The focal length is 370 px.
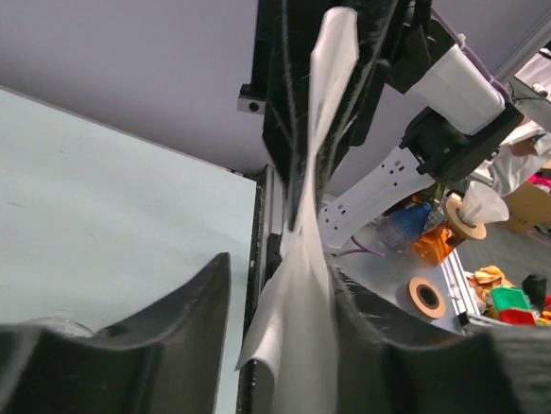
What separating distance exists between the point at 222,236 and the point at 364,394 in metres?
0.65

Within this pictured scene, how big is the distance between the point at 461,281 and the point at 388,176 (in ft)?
1.88

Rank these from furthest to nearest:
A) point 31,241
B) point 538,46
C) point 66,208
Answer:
point 538,46
point 66,208
point 31,241

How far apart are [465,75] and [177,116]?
60.8cm

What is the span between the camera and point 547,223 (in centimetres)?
312.4

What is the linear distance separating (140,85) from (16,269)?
0.43 metres

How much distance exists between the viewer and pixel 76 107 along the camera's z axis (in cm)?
79.7

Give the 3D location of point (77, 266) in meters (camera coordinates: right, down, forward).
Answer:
(-0.296, 0.089, 0.549)

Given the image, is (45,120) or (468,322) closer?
(45,120)

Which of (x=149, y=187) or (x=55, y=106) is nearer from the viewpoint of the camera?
(x=149, y=187)

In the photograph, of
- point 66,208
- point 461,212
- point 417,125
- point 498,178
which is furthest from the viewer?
point 498,178

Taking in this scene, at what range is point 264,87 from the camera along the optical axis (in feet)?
0.68

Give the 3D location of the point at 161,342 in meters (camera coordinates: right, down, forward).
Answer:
(-0.020, 0.023, 0.063)

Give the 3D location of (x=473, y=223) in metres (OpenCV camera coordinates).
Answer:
(0.459, 0.039, 0.850)

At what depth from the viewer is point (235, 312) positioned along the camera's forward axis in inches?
24.25

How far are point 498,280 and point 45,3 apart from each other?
2.34 m

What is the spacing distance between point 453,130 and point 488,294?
191.4 cm

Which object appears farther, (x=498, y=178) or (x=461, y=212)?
(x=498, y=178)

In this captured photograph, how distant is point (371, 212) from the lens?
557 mm

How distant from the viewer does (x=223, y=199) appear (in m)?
0.77

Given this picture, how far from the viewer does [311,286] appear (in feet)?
0.40

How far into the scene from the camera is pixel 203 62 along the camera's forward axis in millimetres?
724

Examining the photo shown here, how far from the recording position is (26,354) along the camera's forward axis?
1.30 inches
